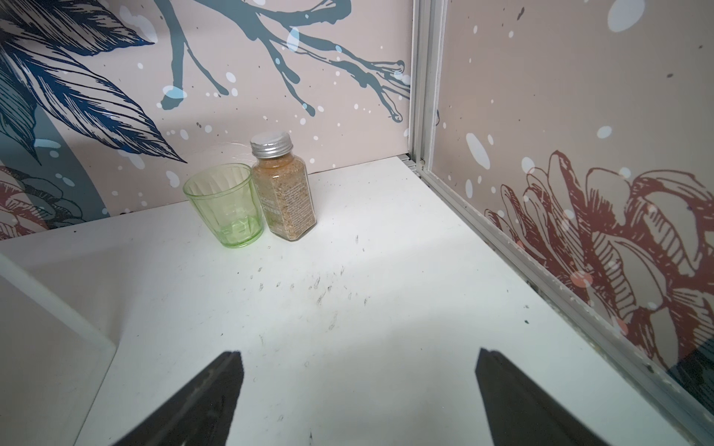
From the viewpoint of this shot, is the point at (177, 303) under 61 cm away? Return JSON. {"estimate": true}
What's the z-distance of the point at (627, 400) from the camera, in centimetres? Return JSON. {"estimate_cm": 17.1}
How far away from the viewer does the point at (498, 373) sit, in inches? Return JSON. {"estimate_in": 3.1}
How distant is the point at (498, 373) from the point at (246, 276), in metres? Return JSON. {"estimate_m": 0.260}
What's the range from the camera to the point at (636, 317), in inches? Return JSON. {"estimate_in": 9.5}
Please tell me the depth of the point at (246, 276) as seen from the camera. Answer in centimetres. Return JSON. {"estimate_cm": 27.8}
